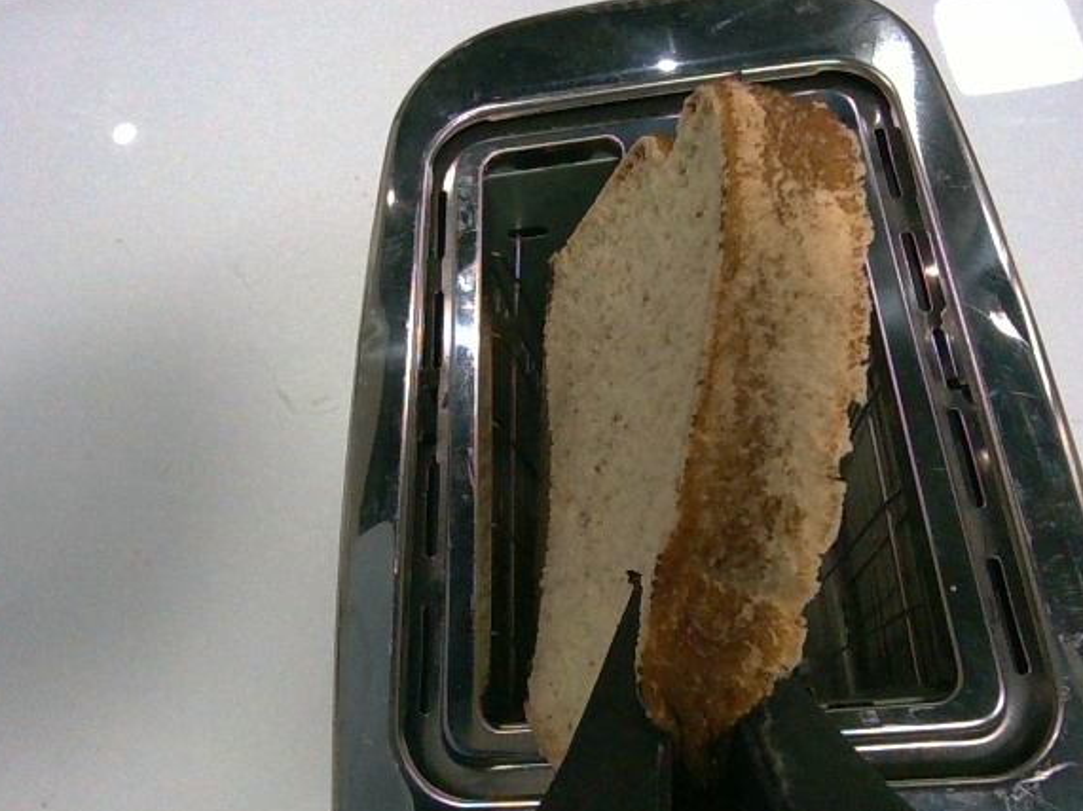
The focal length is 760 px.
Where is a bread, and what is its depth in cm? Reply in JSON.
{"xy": [757, 243], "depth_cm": 8.1}
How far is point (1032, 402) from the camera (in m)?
0.153
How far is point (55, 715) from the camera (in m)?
0.360
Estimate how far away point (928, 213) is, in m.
0.176
